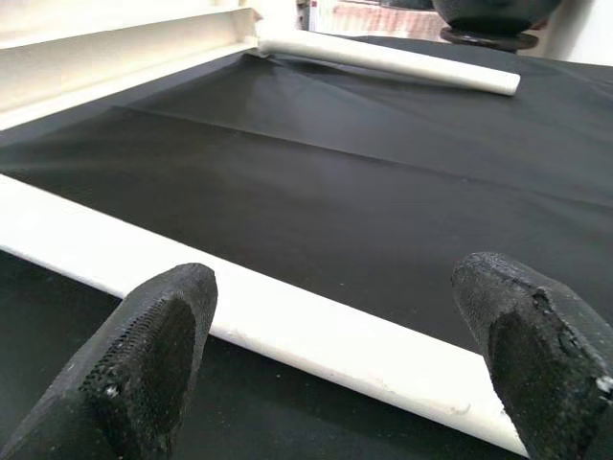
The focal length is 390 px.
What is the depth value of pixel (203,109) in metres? The distance between the lens and pixel (203,109) is 0.449 m.
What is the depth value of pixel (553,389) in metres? The distance between the lens and pixel (553,389) is 0.066 m.
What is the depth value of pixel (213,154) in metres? The distance between the lens and pixel (213,154) is 0.361 m.
